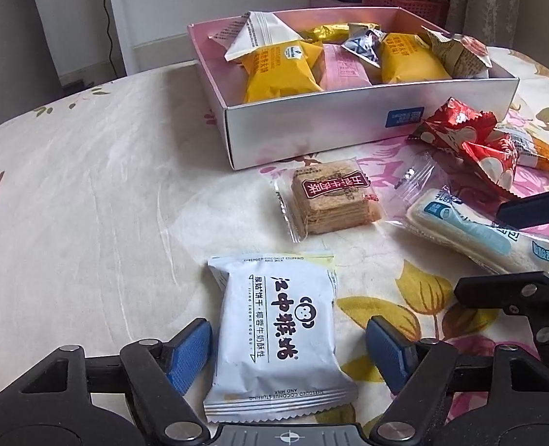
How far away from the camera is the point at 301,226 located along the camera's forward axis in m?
0.20

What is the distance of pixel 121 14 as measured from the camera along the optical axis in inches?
24.30

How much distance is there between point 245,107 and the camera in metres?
0.20

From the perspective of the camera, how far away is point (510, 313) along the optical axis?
141mm

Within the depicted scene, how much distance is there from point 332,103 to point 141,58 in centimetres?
106.5

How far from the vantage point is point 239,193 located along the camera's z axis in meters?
0.22

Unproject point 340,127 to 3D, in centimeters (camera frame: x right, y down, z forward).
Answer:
(4.3, -6.3, 23.1)

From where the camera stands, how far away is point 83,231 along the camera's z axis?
205mm

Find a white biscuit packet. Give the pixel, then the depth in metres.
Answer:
(276, 338), 0.144 metres

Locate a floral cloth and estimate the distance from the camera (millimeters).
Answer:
(72, 217), 213 millimeters

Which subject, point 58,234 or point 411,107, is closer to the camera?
point 58,234

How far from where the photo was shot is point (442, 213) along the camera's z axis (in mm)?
177

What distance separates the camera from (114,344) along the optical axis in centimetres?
15.8

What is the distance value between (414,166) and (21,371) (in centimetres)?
27.2

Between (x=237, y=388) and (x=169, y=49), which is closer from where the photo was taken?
(x=237, y=388)

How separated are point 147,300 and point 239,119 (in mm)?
114

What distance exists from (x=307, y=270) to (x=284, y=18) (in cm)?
30.0

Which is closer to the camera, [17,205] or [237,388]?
[237,388]

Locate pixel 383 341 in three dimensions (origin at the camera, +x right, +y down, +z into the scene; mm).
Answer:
(38, 41, 118)

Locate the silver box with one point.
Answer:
[340,122]
